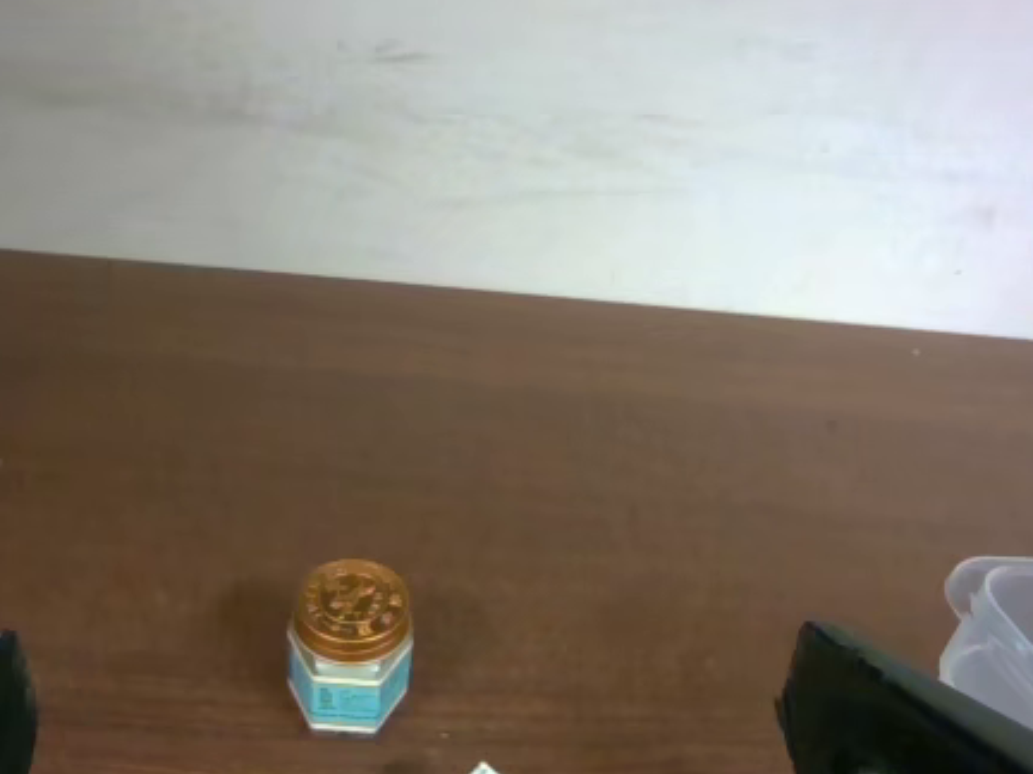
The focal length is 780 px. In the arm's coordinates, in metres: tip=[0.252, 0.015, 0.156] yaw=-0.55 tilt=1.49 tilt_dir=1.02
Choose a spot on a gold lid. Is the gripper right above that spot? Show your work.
Gold lid: pixel (355, 646)
Going straight down, the gripper lands: below the image
Gap right in the image ≈ -0.009 m
Gap up in the image ≈ 0.111 m
Image right, in the arm's axes = (cos(yaw), sin(yaw)) = (cos(-0.55), sin(-0.55)) = (0.853, -0.523)
Image up, in the arm's axes = (-sin(yaw), cos(yaw)) = (0.523, 0.853)
Move = gap right × image right + gap up × image up = -0.009 × (0.853, -0.523) + 0.111 × (0.523, 0.853) = (0.050, 0.099) m
Target = tip + move = (0.252, 0.015) + (0.050, 0.099) = (0.302, 0.114) m
Length of the move = √(0.050² + 0.099²) = 0.111 m
Lined up (within 0.02 m)? 0.111 ≥ 0.02, so no
